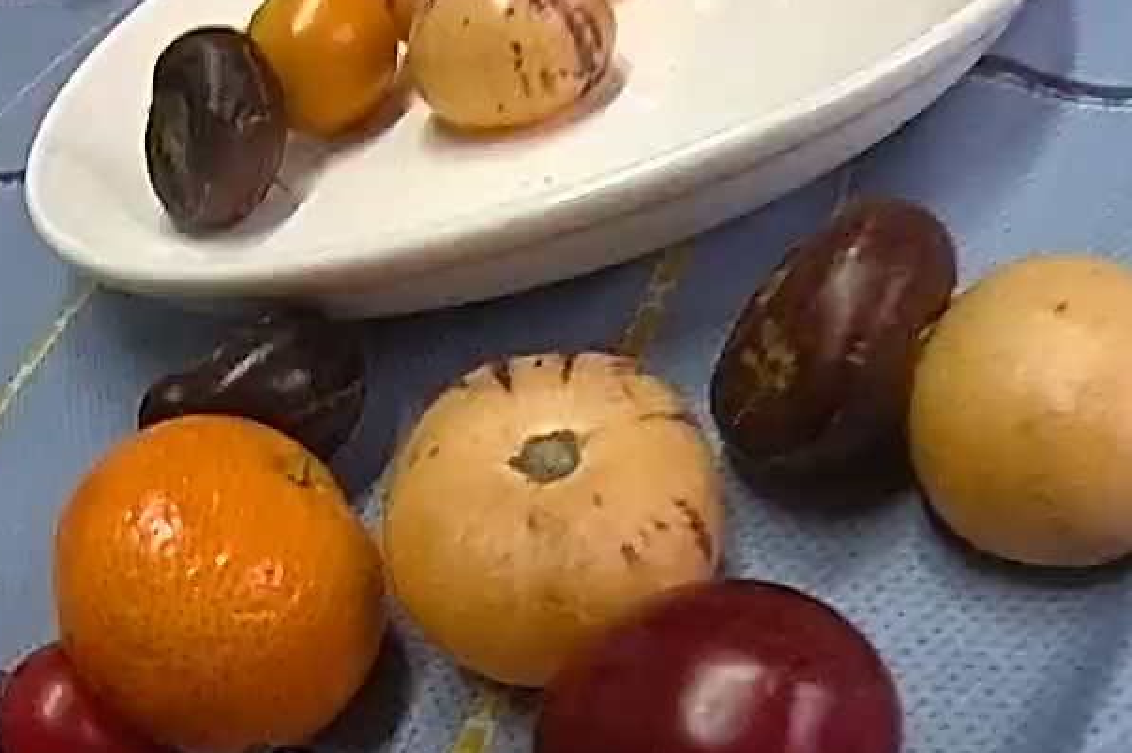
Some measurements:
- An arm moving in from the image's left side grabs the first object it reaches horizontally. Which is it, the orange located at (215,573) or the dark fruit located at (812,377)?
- The orange
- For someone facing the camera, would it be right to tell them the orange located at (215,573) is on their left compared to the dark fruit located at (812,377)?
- No
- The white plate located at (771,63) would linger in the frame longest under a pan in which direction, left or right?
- Right
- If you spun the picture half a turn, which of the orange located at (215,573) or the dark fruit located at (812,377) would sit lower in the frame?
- The dark fruit
